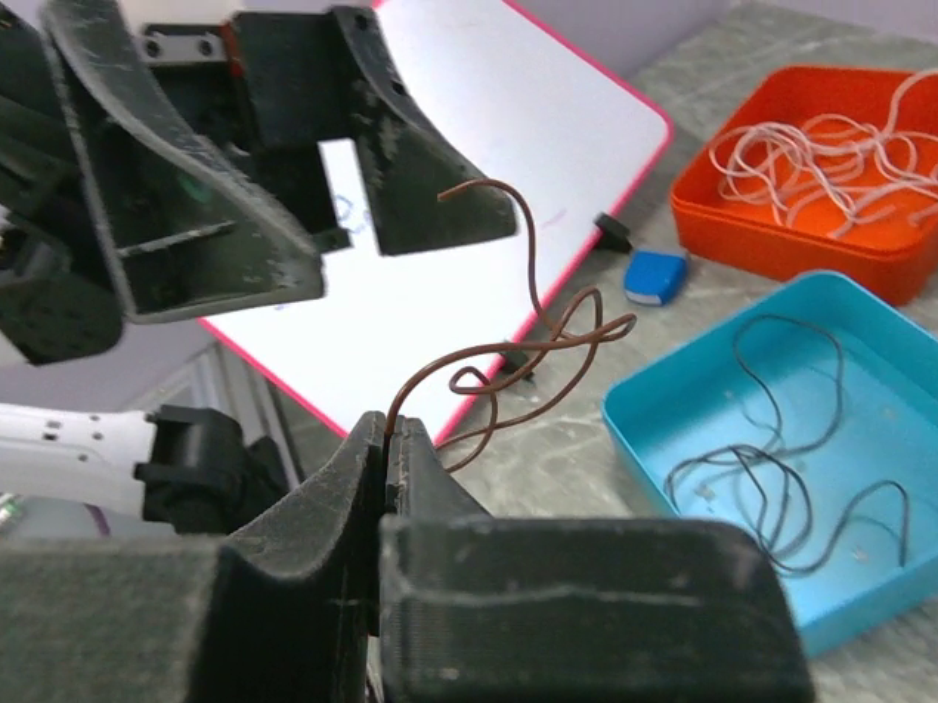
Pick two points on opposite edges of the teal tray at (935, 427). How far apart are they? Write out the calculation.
Physical size ≈ 19.5 cm
Opposite edges: (753, 305), (925, 598)
Size in the image = √((925 - 753)² + (598 - 305)²) = 340 px
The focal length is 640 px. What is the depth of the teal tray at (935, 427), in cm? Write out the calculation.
Distance = focal length × physical size / size in the image = 640 × 19.5 / 340 = 36.7 cm
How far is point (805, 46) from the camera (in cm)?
65.5
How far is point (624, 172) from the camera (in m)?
0.58
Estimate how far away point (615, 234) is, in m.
0.56
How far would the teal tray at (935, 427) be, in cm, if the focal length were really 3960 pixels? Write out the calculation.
Distance = focal length × physical size / size in the image = 3960 × 19.5 / 340 = 227.1 cm
